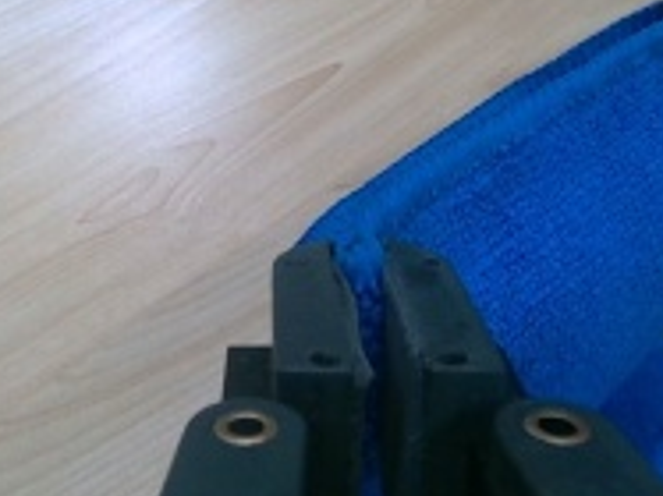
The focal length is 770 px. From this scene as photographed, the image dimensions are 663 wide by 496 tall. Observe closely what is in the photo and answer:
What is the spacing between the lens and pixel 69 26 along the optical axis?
0.34 metres

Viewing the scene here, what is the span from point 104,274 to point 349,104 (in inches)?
4.89

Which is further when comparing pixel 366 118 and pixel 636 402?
pixel 366 118

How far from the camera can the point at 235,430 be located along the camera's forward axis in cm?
7.0

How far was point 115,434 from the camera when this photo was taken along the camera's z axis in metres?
0.21

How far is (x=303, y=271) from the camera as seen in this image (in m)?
0.10

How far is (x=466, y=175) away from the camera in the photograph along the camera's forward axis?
0.11 metres

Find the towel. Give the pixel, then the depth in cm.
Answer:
(569,210), 12.2 cm

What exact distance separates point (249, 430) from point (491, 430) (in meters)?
0.02

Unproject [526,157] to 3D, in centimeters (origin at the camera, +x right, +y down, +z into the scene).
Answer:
(2.9, -1.4, 11.9)

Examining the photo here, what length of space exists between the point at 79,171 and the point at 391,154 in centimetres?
11.7

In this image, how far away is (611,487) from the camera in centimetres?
6.1

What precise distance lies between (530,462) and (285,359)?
0.03m

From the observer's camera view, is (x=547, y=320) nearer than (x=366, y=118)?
Yes

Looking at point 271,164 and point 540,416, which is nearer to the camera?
point 540,416

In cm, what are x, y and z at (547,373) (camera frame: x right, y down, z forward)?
(3.2, 1.9, 11.8)

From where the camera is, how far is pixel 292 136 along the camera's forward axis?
11.72 inches

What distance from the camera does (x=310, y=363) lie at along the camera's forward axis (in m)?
0.08
